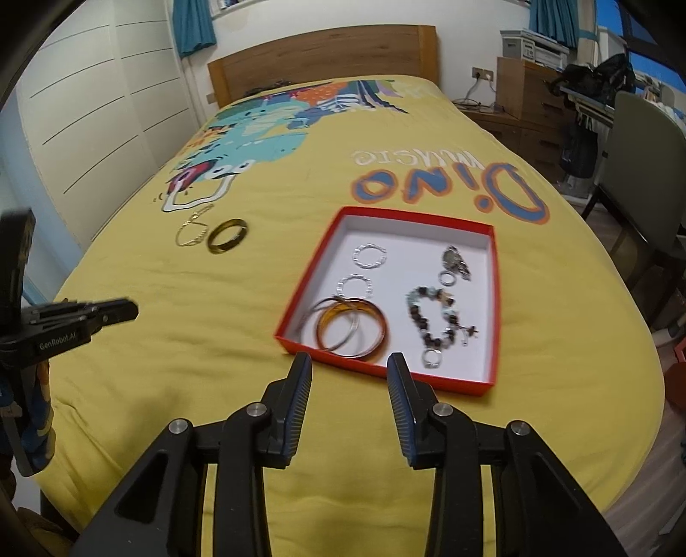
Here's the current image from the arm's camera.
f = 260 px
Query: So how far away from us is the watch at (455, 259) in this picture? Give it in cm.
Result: 30.0 cm
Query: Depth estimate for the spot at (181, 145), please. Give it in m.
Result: 1.426 m
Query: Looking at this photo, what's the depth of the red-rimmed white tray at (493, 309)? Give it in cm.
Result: 24.3 cm
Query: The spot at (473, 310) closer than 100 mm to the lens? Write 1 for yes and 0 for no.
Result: 0
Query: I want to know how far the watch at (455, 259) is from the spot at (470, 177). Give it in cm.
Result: 24.4 cm
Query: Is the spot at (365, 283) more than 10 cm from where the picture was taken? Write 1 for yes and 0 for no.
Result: 1
